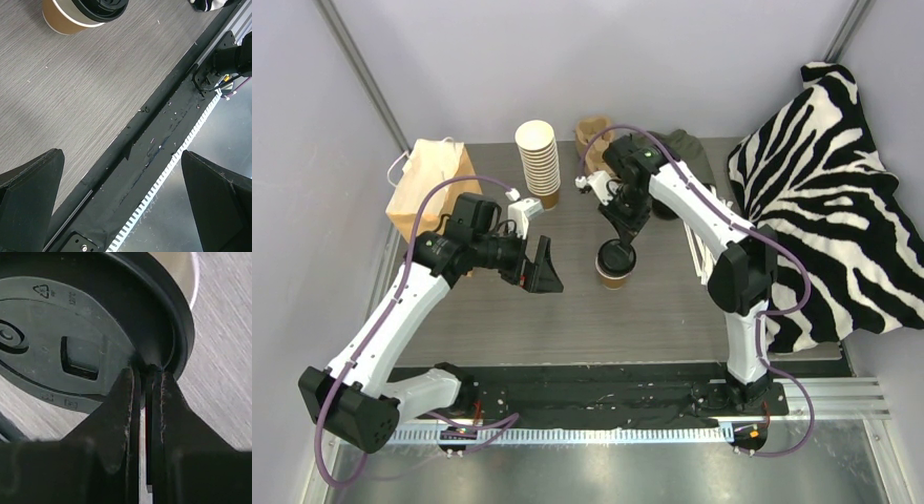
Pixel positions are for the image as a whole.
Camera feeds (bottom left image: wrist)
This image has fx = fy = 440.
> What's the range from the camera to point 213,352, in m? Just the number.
0.314
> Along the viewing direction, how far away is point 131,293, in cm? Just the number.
13.8
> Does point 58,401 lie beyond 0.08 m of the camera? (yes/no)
Yes
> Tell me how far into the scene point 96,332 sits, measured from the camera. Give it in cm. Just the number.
14.3
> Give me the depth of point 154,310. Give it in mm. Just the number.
144
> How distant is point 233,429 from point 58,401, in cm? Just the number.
22.0
